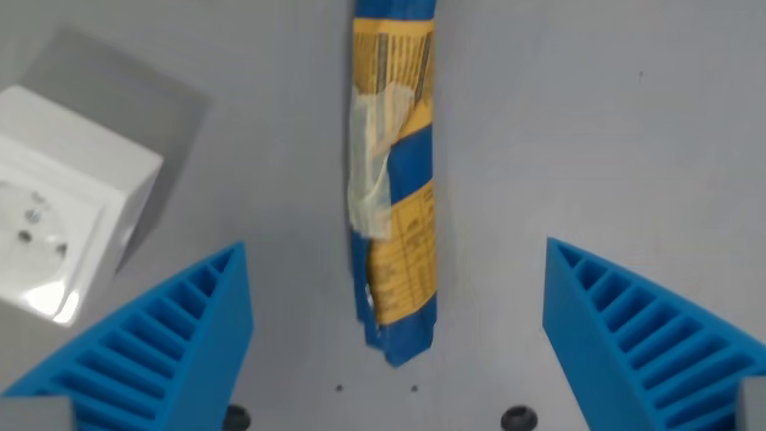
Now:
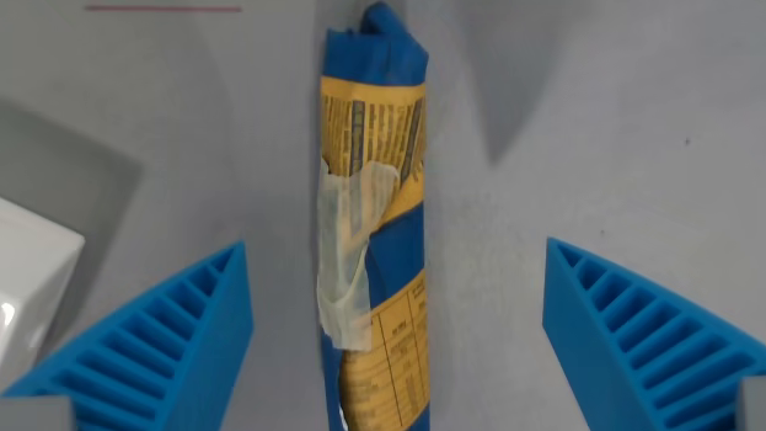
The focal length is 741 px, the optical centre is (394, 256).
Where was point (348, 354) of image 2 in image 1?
[373, 242]
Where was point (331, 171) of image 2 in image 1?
[361, 92]
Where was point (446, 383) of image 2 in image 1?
[451, 281]
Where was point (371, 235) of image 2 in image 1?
[392, 146]
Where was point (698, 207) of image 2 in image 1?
[656, 130]
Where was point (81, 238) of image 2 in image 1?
[161, 157]
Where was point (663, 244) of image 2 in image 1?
[627, 161]
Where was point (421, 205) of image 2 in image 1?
[430, 125]
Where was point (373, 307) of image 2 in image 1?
[392, 204]
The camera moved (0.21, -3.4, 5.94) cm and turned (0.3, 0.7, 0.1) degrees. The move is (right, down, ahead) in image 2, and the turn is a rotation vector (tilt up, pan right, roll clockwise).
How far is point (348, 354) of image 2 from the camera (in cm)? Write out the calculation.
In image 1: (373, 242)
Lens distortion: small
Corrected for the turn = (373, 242) rotated by (-0.3, -0.7, -0.1) degrees = (364, 246)
Parallax in y = 246 - 354 = -108 px
Pixels from centre = 246 - 256 = -10 px
Depth = (focal length * move down - pixels from centre * move ahead) / parallax = (741 * (-3.4) - (-10) * 5.94) / (-108) = (-2519.4 - (-59.4)) / (-108) = -2460 / (-108) = 22.8 cm
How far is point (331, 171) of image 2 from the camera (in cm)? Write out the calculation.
In image 1: (361, 92)
Lens distortion: small
Corrected for the turn = (361, 92) rotated by (-0.3, -0.7, -0.1) degrees = (352, 96)
Parallax in y = 96 - 171 = -75 px
Pixels from centre = 96 - 256 = -160 px
Depth = (focal length * move down - pixels from centre * move ahead) / parallax = (741 * (-3.4) - (-160) * 5.94) / (-75) = (-2519.4 - (-950.4)) / (-75) = -1569 / (-75) = 20.9 cm
